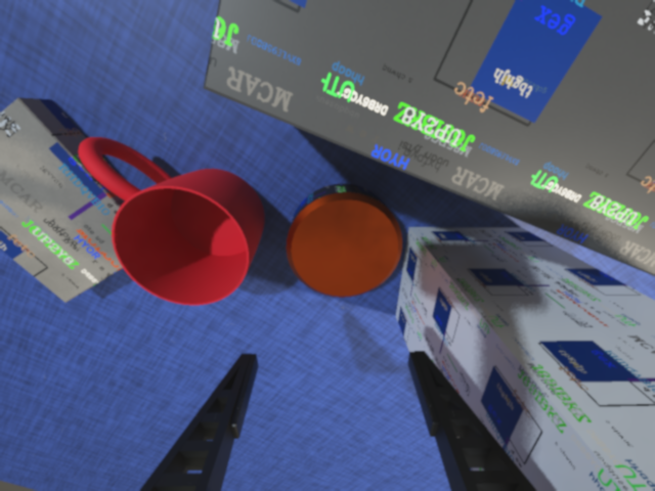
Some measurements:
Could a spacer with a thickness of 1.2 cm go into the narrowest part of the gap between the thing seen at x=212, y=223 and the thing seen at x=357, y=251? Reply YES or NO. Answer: YES
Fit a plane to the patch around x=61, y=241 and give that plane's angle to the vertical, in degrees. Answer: 90
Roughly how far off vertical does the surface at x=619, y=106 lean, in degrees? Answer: 90
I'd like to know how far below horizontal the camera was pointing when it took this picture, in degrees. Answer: 65
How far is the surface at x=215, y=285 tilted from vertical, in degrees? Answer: 1
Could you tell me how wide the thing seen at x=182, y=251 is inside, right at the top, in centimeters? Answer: 7.4
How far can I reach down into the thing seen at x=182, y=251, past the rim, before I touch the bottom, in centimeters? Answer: 6.3
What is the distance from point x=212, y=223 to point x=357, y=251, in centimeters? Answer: 11.8
